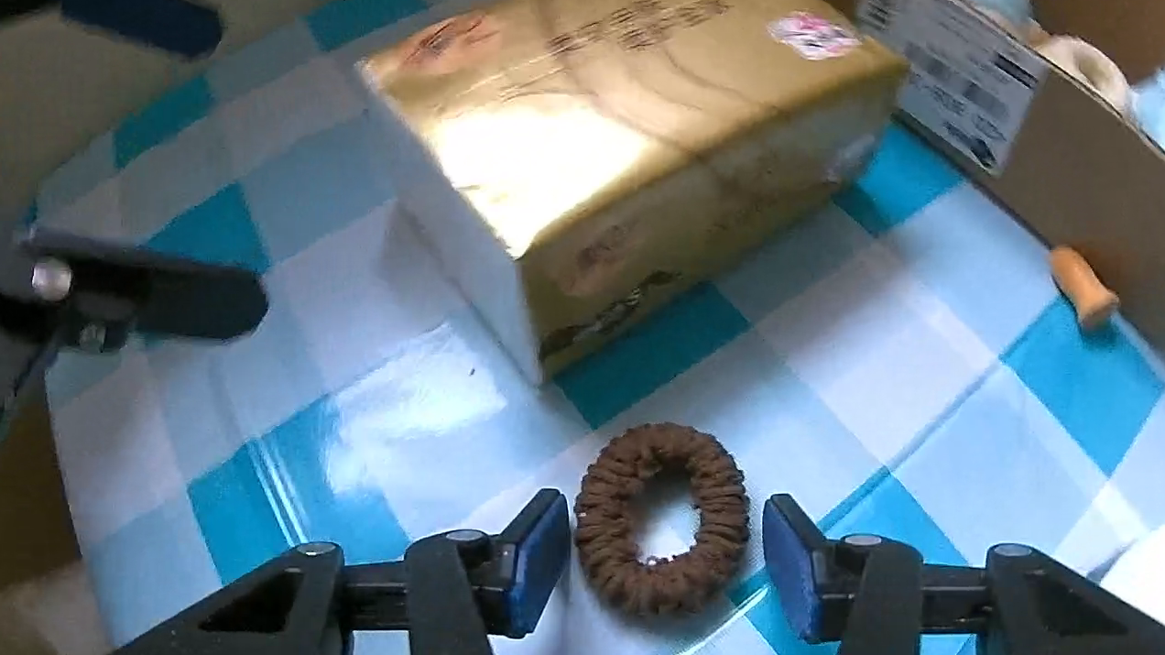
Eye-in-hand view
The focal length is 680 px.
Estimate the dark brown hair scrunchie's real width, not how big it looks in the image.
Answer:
Roughly 3.8 centimeters.
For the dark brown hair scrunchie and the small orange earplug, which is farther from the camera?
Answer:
The small orange earplug.
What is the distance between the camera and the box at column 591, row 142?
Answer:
Roughly 15.1 centimeters.
